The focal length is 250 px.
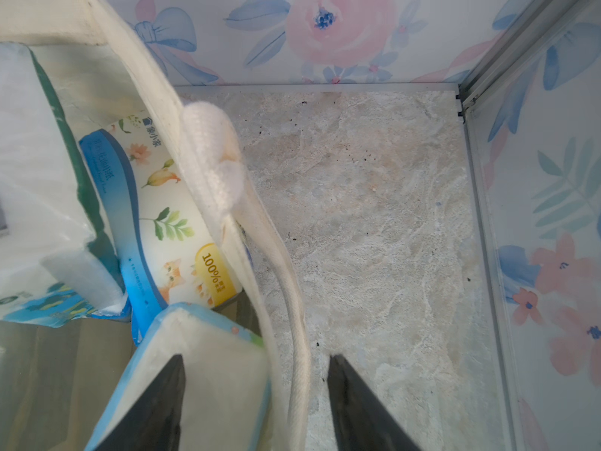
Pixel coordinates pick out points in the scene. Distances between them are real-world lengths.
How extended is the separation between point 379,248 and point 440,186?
12.9 centimetres

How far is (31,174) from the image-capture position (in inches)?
3.38

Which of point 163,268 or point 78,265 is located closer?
point 78,265

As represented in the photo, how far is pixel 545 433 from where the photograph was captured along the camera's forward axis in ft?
1.13

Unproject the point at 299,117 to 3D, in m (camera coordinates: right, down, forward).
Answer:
(-0.005, -0.162, 0.409)

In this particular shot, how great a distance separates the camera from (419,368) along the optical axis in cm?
34.2

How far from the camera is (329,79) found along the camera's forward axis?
434 millimetres

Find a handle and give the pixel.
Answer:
[298, 370]

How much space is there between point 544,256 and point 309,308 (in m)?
0.29

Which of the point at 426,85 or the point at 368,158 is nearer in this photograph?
the point at 368,158

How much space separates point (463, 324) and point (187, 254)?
0.37 meters

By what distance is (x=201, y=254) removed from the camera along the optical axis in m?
0.13

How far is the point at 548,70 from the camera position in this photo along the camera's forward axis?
1.158ft

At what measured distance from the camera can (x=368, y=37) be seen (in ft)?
1.23

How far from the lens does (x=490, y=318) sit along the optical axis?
0.37 m

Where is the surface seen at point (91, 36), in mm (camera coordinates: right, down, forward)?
(-103, -87, 110)

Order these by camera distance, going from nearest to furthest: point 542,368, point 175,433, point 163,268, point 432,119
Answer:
point 175,433
point 163,268
point 542,368
point 432,119

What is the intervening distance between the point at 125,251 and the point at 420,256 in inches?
14.12
